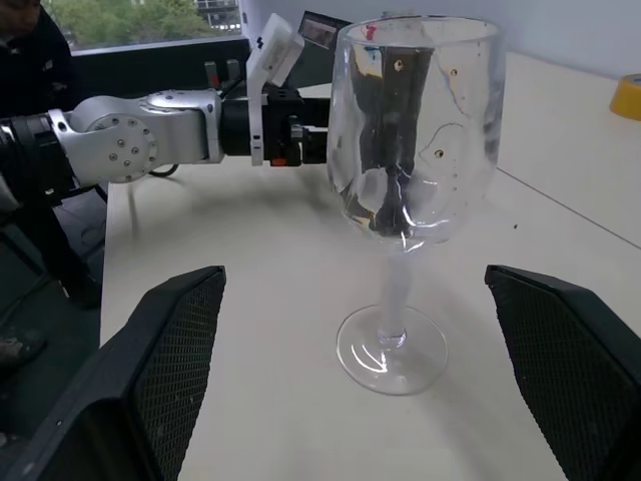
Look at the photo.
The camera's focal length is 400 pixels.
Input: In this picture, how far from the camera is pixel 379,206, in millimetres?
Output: 154 mm
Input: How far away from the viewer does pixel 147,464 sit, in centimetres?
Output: 6.1 cm
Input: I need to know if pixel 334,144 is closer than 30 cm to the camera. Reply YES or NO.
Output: YES
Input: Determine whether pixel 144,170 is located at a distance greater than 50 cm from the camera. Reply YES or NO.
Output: NO
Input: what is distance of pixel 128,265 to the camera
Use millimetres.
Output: 317 mm
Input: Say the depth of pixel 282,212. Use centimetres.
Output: 36.6 cm
